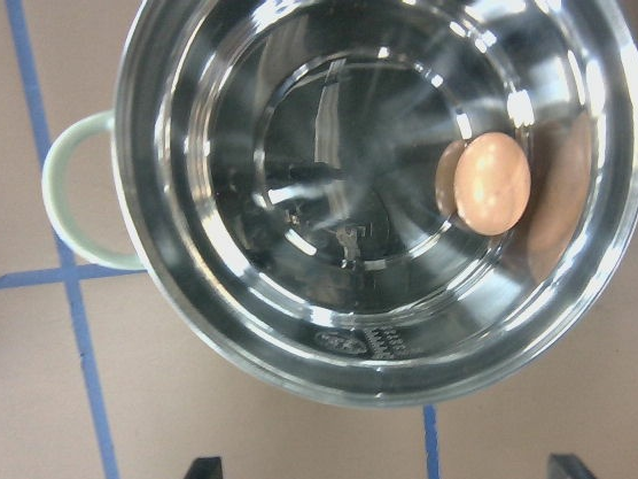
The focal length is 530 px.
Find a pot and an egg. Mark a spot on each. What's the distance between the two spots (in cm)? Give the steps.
Pot: at (282, 129), depth ≈ 31.0 cm
Egg: at (491, 172), depth ≈ 29.1 cm
Offset across the image ≈ 12.0 cm
Depth offset = 31.0 − 29.1 = 1.9 cm
Distance = √(offset across the image² + depth offset²) = √(12.0² + 1.9²) = 12.1 cm
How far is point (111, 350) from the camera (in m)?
0.365
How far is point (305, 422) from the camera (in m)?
0.388
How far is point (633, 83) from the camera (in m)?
0.233
